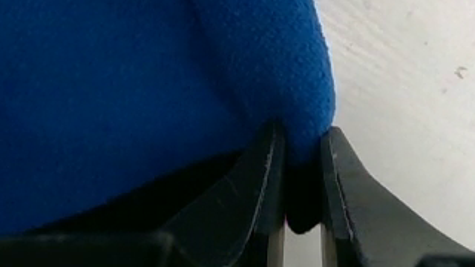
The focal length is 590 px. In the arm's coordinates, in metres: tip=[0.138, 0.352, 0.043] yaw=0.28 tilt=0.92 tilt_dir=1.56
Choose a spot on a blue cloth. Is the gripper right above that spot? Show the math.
Blue cloth: pixel (67, 6)
Where the gripper would land: (303, 141)
Offset right in the picture ≈ -0.056 m
Offset up in the picture ≈ 0.034 m
Picture right, in the arm's axes = (cos(yaw), sin(yaw)) = (cos(0.28), sin(0.28)) = (0.961, 0.276)
Picture up, in the arm's axes = (-sin(yaw), cos(yaw)) = (-0.276, 0.961)
Move = offset right × picture right + offset up × picture up = -0.056 × (0.961, 0.276) + 0.034 × (-0.276, 0.961) = (-0.063, 0.017) m
New position = tip + move = (0.138, 0.352) + (-0.063, 0.017) = (0.075, 0.369) m
Distance to move = √((-0.063)² + 0.017²) = 0.065 m
Lined up (within 0.02 m)? 0.065 ≥ 0.02, so no
